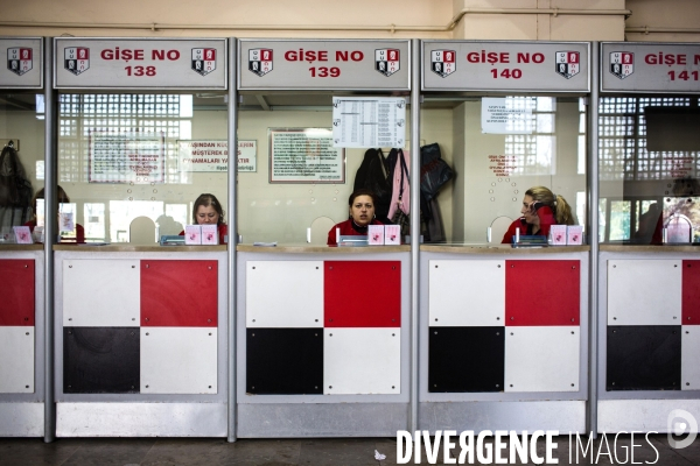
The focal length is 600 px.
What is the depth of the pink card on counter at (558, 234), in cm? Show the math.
Edge pixels: (557, 224), (557, 245)
Physical size ≈ 12.7 cm
Size in the image = 245 − 224 = 21 px
Depth = focal length × physical size ÷ size in the image = 600 × 12.7 ÷ 21 = 362.9 cm
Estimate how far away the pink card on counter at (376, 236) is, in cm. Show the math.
Edge pixels: (375, 224), (375, 245)
Physical size ≈ 12.5 cm
Size in the image = 245 − 224 = 21 px
Depth = focal length × physical size ÷ size in the image = 600 × 12.5 ÷ 21 = 357.1 cm
